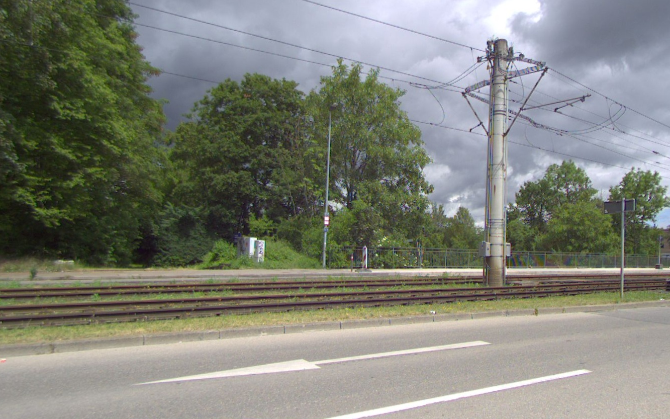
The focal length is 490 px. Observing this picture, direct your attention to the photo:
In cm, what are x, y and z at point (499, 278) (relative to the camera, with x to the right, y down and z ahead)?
(590, 237, 1725)

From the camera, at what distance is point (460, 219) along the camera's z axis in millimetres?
68827

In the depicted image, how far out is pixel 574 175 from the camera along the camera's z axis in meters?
53.1

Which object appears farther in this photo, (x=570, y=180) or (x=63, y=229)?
(x=570, y=180)

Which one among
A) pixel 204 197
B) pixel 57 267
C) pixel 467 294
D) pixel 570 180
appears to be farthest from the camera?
pixel 570 180

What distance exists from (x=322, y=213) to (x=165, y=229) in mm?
11125

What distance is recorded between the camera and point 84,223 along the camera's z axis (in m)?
25.5

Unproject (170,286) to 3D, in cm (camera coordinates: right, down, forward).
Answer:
(-456, 207, 1407)

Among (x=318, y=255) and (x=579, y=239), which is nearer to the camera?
(x=318, y=255)

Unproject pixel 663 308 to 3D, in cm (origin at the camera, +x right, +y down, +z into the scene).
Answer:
(823, 237, 1172)

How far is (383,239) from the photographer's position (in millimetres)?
28240

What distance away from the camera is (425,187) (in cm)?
3304

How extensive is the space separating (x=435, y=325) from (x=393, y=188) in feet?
78.9

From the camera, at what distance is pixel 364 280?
1738cm

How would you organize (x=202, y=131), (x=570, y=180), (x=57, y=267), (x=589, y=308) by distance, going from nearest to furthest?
1. (x=589, y=308)
2. (x=57, y=267)
3. (x=202, y=131)
4. (x=570, y=180)

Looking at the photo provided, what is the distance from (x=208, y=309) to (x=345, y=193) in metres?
22.2

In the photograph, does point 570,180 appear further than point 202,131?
Yes

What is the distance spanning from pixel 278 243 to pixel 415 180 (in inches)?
430

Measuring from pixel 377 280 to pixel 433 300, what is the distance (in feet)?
13.8

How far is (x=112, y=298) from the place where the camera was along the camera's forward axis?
11.6 m

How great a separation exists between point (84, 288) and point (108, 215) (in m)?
14.7

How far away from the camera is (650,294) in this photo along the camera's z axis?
13.8 meters

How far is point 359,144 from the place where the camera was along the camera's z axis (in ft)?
103
